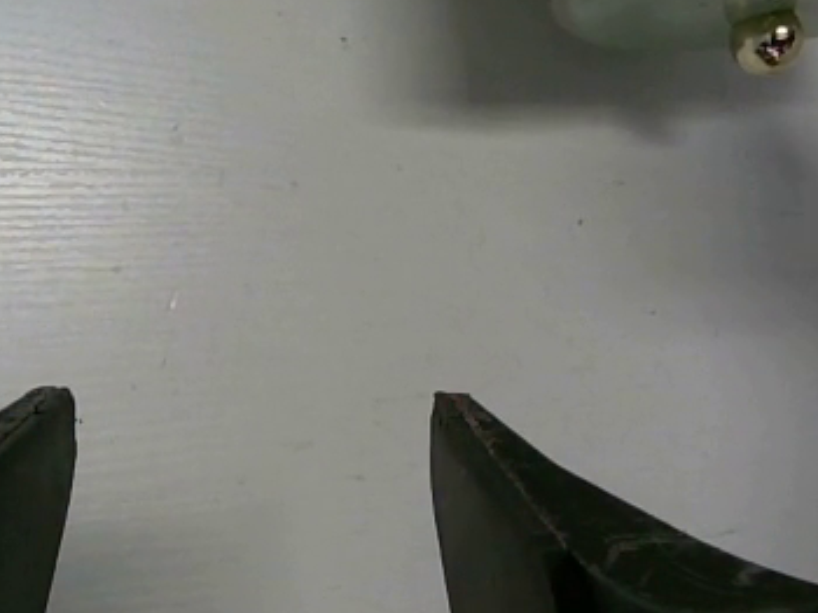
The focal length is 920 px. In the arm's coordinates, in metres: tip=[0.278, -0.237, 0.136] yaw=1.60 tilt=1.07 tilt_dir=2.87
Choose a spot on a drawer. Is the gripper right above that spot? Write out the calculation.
Drawer: at (676, 3)
Where the gripper would land: (56, 410)
Offset right in the image ≈ 0.163 m
Offset up in the image ≈ 0.120 m
Image right, in the arm's axes = (cos(yaw), sin(yaw)) = (cos(1.60), sin(1.60)) = (-0.029, 1.000)
Image up, in the arm's axes = (-sin(yaw), cos(yaw)) = (-1.000, -0.029)
Move = offset right * image right + offset up * image up = 0.163 * (-0.029, 1.000) + 0.120 * (-1.000, -0.029) = (-0.125, 0.160) m
Target = tip + move = (0.278, -0.237) + (-0.125, 0.160) = (0.153, -0.077) m
Distance to move = sqrt((-0.125)^2 + 0.160^2) = 0.203 m
Lined up (within 0.02 m)? 0.203 >= 0.02, so no
